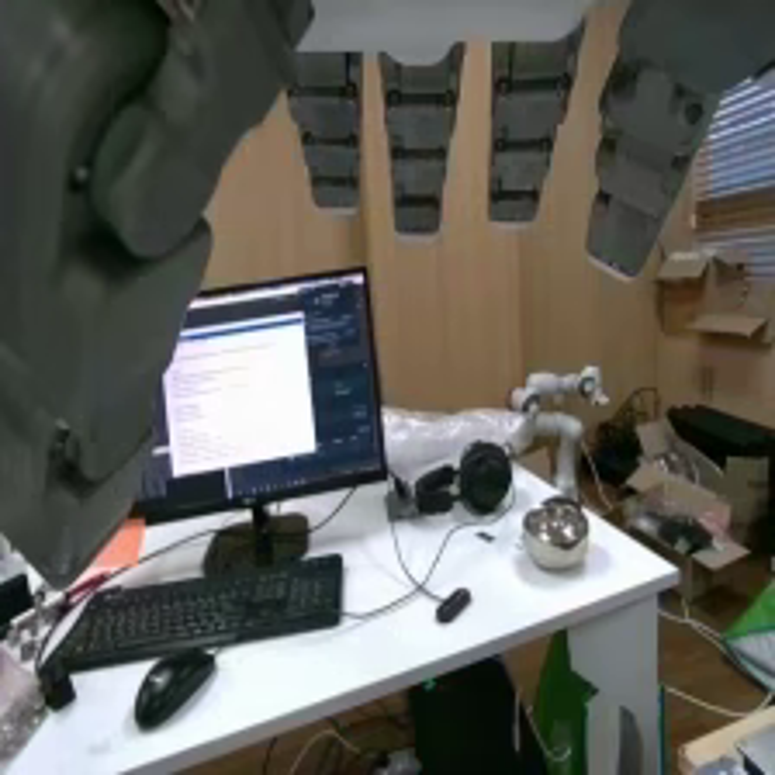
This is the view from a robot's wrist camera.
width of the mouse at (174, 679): 59 mm
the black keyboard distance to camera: 770 mm
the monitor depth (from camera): 931 mm
